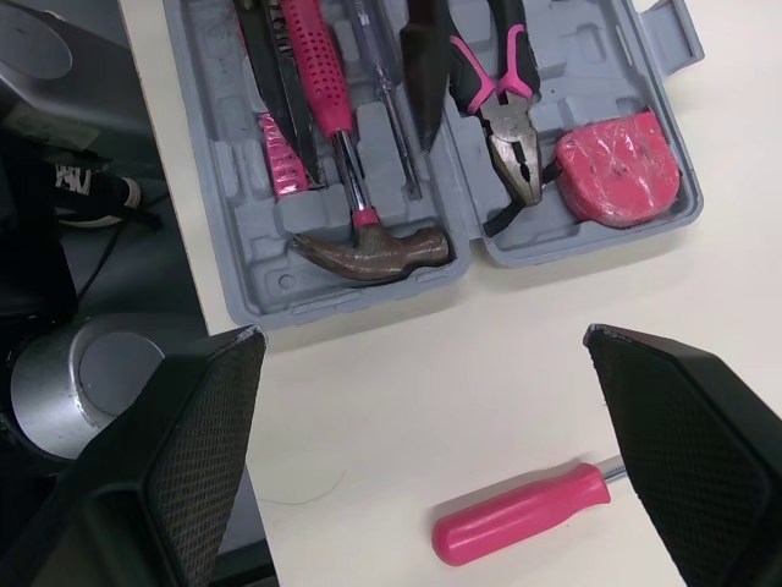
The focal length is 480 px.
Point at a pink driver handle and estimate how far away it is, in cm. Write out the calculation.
Position in the image: (473, 532)
Edges: (434, 548), (604, 480)
Size in pixels = sqrt((604 - 434)**2 + (548 - 480)**2) = 183 px
Actual size ~ 8.7 cm
Depth = focal length * actual size / size in pixels = 480 * 8.7 / 183 = 22.8 cm
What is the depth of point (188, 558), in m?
0.064
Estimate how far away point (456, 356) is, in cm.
24.4
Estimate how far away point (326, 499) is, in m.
0.231
